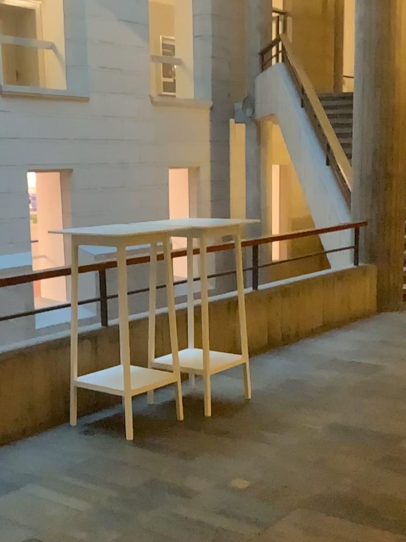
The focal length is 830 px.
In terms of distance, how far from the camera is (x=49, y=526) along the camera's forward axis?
11.6 ft

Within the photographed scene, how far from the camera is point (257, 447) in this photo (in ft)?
14.8

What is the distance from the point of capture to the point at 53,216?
470 centimetres

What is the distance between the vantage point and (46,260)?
4.69 m

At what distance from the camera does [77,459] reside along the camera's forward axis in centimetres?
439

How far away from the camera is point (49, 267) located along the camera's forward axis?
4686mm

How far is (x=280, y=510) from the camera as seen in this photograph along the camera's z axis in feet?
12.1

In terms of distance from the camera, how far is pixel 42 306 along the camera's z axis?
15.6 ft
